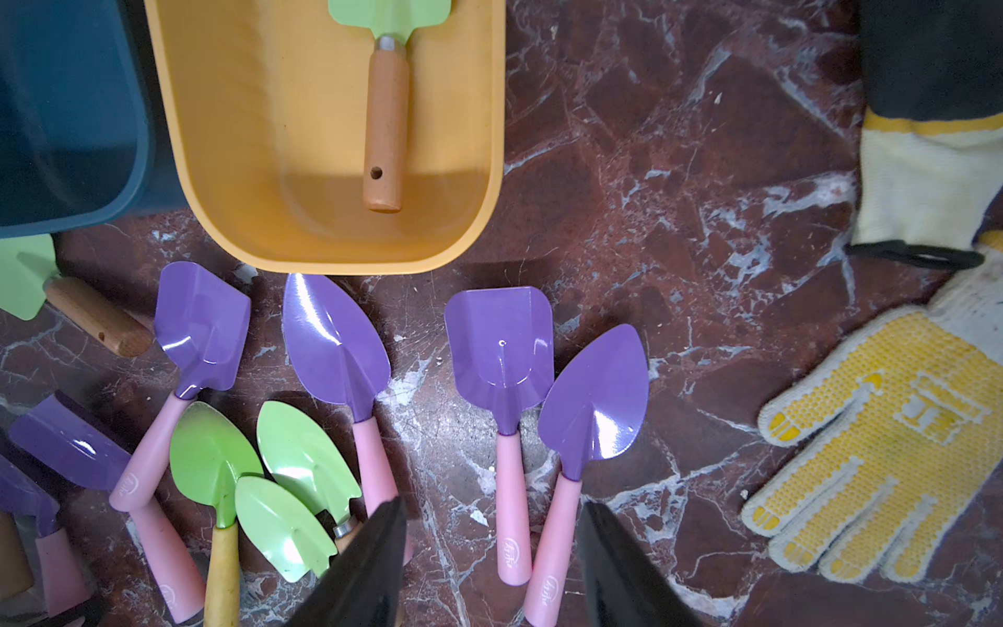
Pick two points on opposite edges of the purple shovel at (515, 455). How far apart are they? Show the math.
Actual size ≈ 19.7 cm
Endpoints: (495, 289), (530, 573)
Apparent size = √((530 - 495)² + (573 - 289)²) = 286 px
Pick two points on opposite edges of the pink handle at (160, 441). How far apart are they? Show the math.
Actual size ≈ 10.0 cm
Endpoints: (122, 511), (184, 400)
Apparent size = √((184 - 122)² + (511 - 400)²) = 127 px
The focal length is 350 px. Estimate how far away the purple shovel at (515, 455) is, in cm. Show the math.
Distance = focal length · actual size / apparent size = 350 · 19.7 / 286 = 24.1 cm
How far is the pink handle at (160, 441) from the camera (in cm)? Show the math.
Distance = focal length · actual size / apparent size = 350 · 10.0 / 127 = 27.6 cm
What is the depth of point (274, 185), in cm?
22.8
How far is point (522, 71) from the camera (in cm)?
21.3
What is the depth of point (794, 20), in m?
0.20
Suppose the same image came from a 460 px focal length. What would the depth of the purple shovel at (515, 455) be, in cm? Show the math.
Distance = focal length · actual size / apparent size = 460 · 19.7 / 286 = 31.7 cm
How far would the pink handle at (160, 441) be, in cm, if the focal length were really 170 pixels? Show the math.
Distance = focal length · actual size / apparent size = 170 · 10.0 / 127 = 13.4 cm
